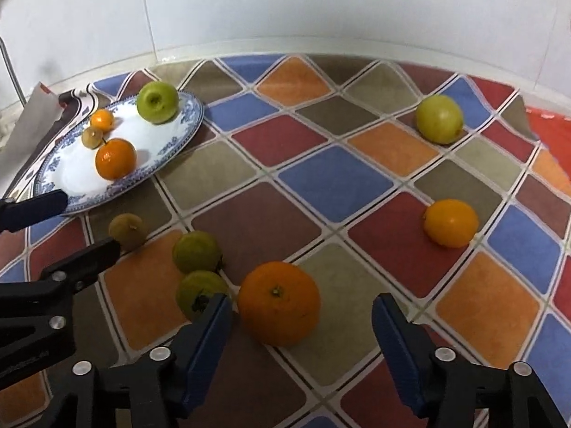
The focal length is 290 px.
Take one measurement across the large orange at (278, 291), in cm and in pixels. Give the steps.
Actual size ≈ 4.1 cm
Edge pixels: (278, 261), (278, 346)
Size in pixels = 346 - 261 = 85 px
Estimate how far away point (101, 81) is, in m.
0.314
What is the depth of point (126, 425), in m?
0.103
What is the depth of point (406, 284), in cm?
16.4
